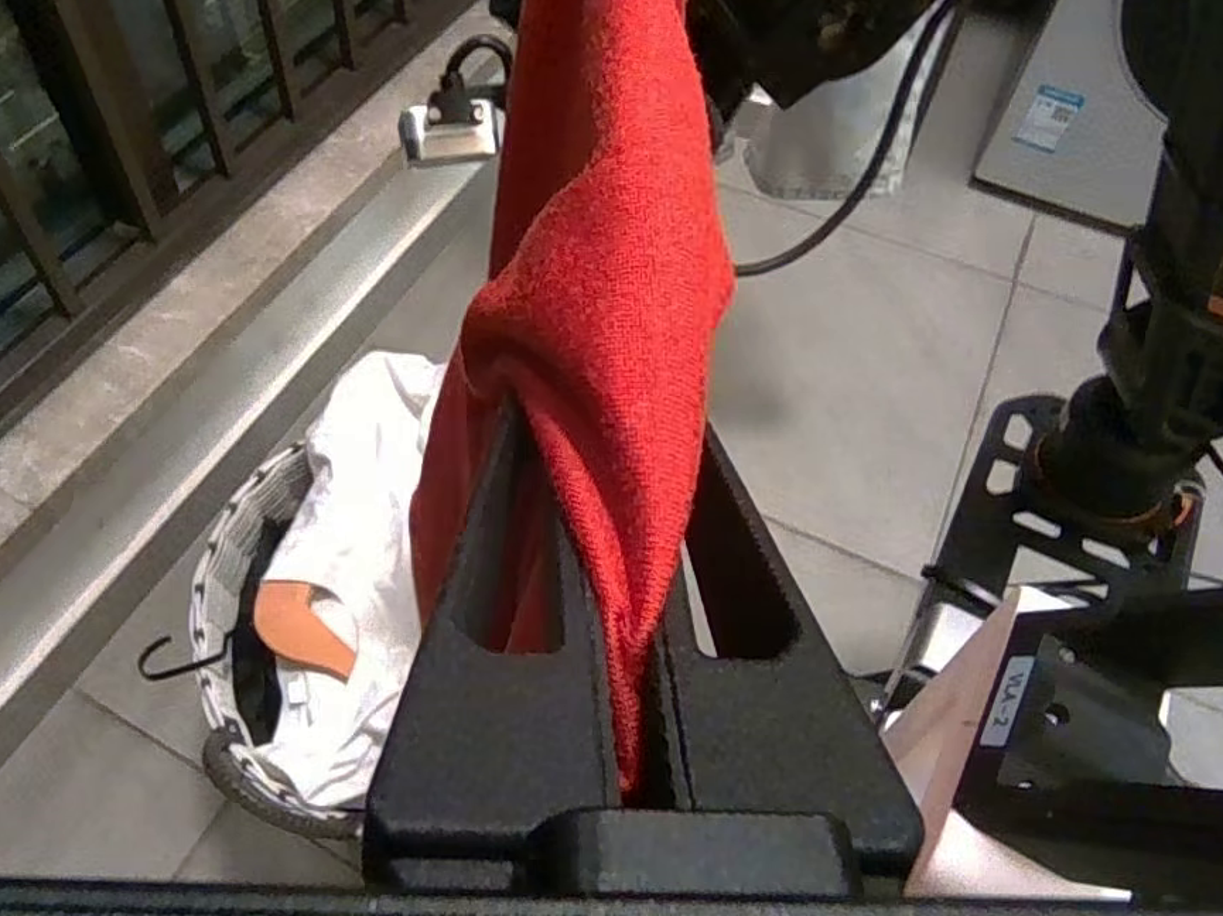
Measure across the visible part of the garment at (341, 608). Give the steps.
True span ~ 39.9 cm
Edge pixels: (326, 806), (361, 358)
Span in the image = sqrt((361 - 326)**2 + (806 - 358)**2) = 449 px
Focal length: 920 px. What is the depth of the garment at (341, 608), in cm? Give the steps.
Depth = focal length * true span / span in the image = 920 * 39.9 / 449 = 81.8 cm
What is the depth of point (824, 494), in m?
1.248
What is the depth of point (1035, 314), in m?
1.440
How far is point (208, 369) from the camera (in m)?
1.080
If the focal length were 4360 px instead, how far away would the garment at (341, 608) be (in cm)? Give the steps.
Depth = focal length * true span / span in the image = 4360 * 39.9 / 449 = 387.4 cm
